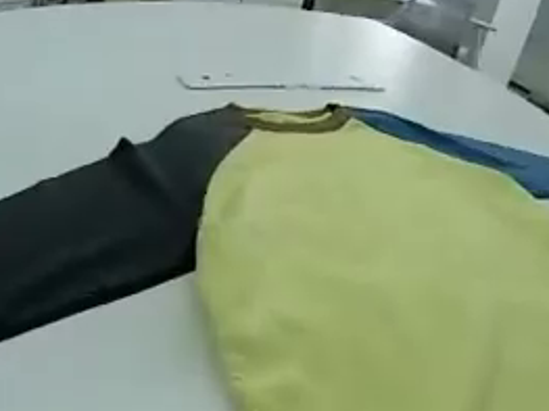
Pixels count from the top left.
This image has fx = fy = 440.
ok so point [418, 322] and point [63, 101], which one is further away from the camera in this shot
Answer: point [63, 101]
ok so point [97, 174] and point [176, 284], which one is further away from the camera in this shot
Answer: point [97, 174]
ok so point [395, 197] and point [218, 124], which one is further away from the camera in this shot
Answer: point [218, 124]
